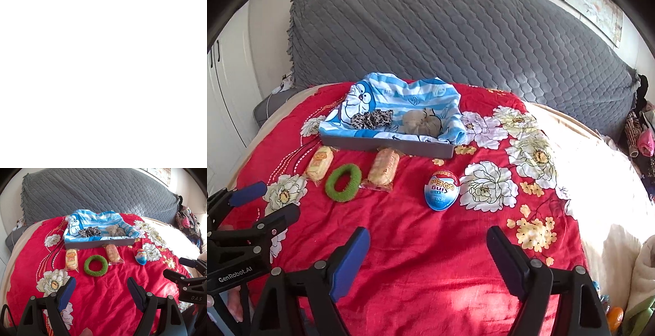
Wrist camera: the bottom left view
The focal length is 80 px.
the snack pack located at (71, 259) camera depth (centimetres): 25.4
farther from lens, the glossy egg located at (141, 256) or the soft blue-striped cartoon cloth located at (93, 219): soft blue-striped cartoon cloth
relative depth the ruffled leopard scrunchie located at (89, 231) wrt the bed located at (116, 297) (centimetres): 14.3
